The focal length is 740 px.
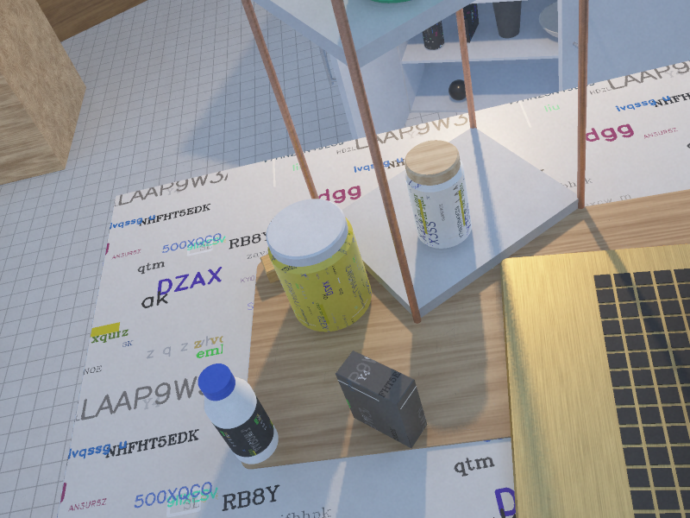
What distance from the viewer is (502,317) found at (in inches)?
30.00

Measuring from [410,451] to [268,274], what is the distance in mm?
272

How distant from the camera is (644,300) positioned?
72.3 cm

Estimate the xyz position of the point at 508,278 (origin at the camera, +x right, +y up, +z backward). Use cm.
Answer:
(17.1, -2.0, -77.8)

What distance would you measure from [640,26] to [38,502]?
63.42 inches

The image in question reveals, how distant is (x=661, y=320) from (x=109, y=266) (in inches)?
25.61

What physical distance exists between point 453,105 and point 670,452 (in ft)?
5.068

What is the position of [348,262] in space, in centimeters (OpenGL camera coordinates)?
(0.3, -0.3, -73.7)

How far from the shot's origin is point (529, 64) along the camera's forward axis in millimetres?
2097

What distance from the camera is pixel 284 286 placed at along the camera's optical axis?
763 mm

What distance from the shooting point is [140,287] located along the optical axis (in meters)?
0.912

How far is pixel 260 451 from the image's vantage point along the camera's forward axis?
0.703 meters

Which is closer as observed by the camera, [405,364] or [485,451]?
[485,451]

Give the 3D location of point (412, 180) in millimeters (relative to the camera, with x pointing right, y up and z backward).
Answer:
(69, 79, -757)

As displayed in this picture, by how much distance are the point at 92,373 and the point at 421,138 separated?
1.640 feet

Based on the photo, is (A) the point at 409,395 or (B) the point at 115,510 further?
(B) the point at 115,510

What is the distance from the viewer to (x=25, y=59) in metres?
2.173

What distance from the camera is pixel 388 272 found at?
816 mm

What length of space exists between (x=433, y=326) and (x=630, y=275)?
0.204 meters

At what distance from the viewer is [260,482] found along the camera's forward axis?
0.703 meters
